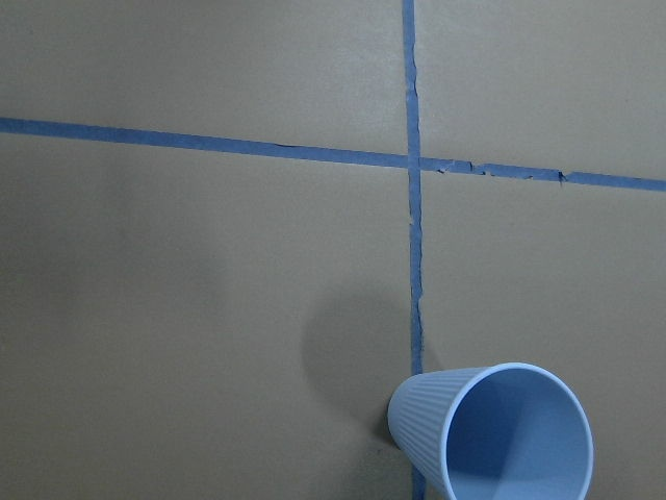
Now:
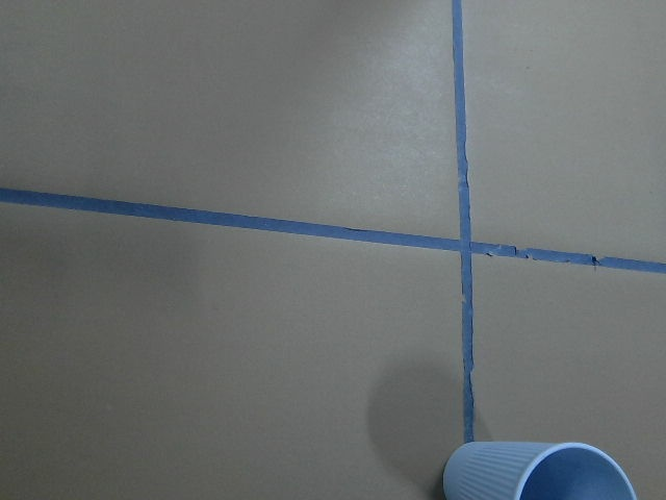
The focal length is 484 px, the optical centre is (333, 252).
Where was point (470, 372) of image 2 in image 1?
[419, 299]
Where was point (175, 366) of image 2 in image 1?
[80, 300]
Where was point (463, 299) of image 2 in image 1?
[411, 221]
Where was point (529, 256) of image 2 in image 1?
[486, 173]
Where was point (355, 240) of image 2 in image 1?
[286, 157]
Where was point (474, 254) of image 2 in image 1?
[423, 171]
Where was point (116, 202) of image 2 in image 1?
[3, 119]
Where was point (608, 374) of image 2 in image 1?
[573, 298]
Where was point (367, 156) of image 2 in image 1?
[300, 63]
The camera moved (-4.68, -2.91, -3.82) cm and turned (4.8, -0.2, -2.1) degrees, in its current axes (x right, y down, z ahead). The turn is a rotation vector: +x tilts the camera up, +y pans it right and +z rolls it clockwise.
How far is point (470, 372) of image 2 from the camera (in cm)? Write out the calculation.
Match in image 1: (419, 299)
Lens distortion: small
Without the rotation = (419, 299) rotated by (-4.8, 0.2, 2.1) degrees = (419, 344)
Shift in x = 419 - 470 = -51 px
Pixels from centre = 419 - 333 = 86 px
Depth = (focal length * move right - pixels from centre * move ahead) / shift = (484 * (-4.68) - 86 * (-3.82)) / (-51) = (-2265.12 - (-328.52)) / (-51) = -1936.6 / (-51) = 38.0 cm
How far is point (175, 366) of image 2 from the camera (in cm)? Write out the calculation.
Match in image 1: (80, 300)
Lens distortion: small
Without the rotation = (80, 300) rotated by (-4.8, 0.2, 2.1) degrees = (77, 332)
Shift in x = 77 - 175 = -98 px
Pixels from centre = 77 - 333 = -256 px
Depth = (focal length * move right - pixels from centre * move ahead) / shift = (484 * (-4.68) - (-256) * (-3.82)) / (-98) = (-2265.12 - 977.92) / (-98) = -3243.04 / (-98) = 33.1 cm
